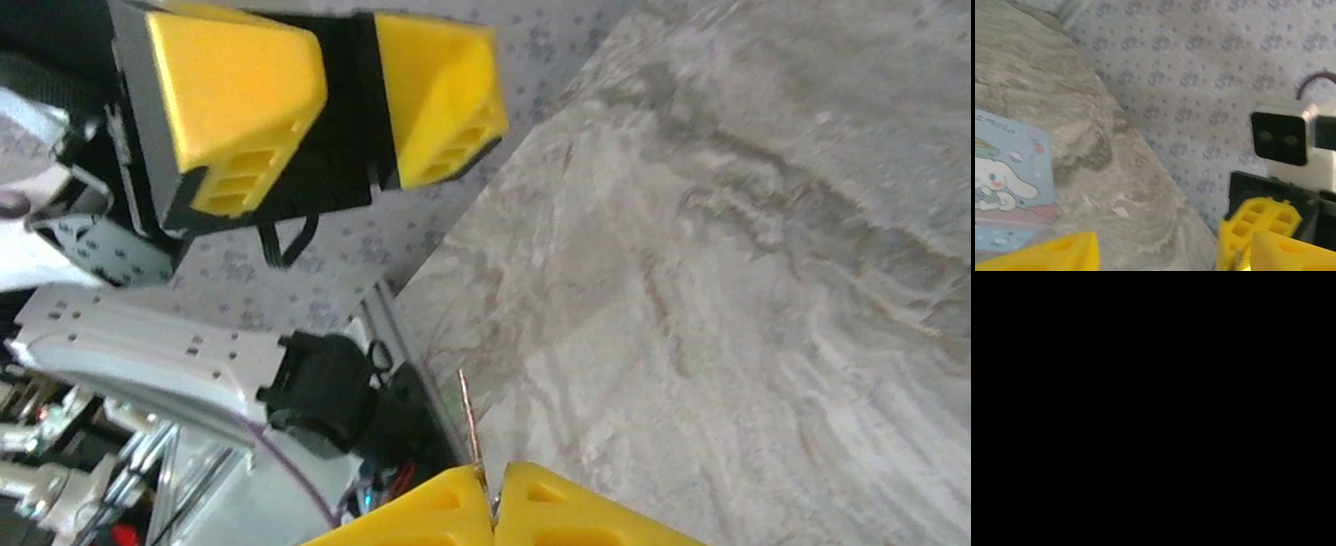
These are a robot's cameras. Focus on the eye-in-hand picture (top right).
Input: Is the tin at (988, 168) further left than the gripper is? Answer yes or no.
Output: Yes.
